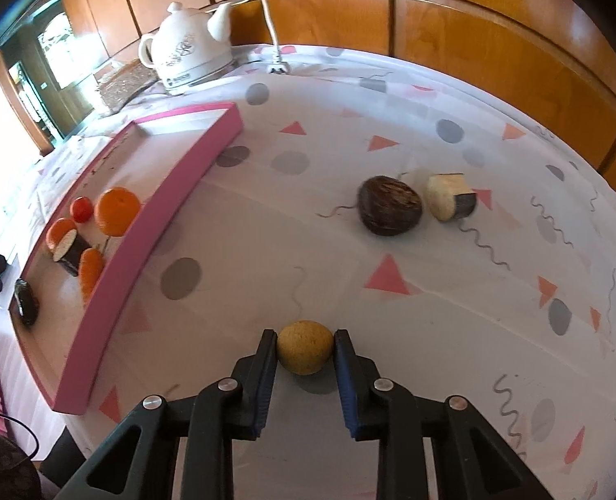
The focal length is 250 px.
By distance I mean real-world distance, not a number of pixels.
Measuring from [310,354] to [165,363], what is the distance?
0.091 metres

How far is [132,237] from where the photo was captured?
138mm

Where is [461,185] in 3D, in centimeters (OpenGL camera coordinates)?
(10.4, 4.5, -14.5)

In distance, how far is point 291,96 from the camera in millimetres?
252

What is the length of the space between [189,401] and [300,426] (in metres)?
0.064

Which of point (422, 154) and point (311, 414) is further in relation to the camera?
point (422, 154)

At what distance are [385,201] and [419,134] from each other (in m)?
0.129

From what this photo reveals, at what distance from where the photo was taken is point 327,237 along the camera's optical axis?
6.29 inches

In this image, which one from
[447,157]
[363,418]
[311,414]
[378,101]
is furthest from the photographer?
[378,101]

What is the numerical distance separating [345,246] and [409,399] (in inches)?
4.15

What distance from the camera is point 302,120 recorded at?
0.236 metres

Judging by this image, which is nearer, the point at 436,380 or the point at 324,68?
the point at 436,380

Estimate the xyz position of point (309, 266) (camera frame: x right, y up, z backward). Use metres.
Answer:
(0.001, -0.010, -0.150)

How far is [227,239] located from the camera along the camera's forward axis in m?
0.163

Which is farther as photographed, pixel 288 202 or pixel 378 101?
pixel 378 101

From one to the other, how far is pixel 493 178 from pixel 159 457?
0.289 metres

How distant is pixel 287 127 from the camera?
0.756ft

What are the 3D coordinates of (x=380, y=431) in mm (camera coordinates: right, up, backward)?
(22, -52, -57)

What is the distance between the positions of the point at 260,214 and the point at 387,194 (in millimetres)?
86

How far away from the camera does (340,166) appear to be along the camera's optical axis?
0.643 ft

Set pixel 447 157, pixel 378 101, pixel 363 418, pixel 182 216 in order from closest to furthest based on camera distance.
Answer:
pixel 363 418, pixel 182 216, pixel 447 157, pixel 378 101

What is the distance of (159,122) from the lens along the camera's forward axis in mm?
250

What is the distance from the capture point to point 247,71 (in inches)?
13.86
